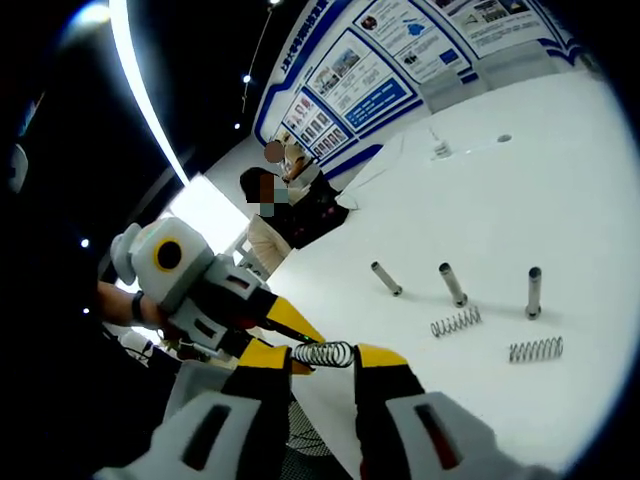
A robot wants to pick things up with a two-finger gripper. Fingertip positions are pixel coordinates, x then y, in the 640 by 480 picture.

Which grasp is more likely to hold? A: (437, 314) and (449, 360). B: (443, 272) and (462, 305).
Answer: B

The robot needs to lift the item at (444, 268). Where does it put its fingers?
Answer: [[436, 275], [473, 299]]

